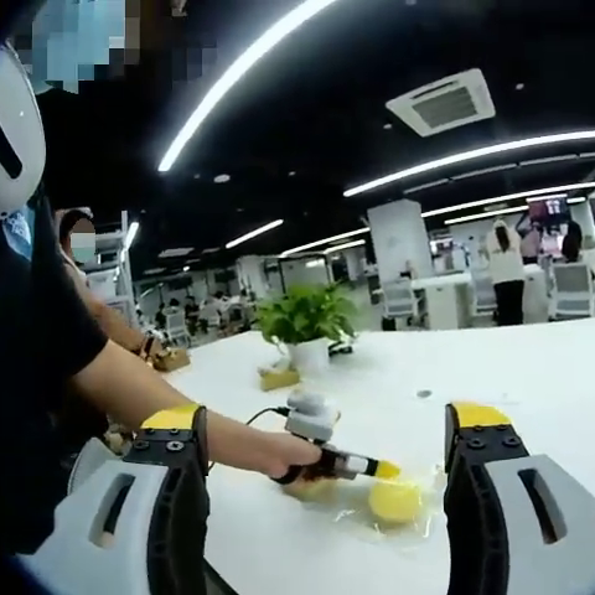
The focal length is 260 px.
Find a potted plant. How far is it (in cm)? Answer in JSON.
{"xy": [310, 316], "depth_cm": 86.7}
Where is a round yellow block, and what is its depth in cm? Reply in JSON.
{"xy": [394, 501], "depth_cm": 25.3}
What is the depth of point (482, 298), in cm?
273.7
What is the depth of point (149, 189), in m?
2.824
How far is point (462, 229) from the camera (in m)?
5.623
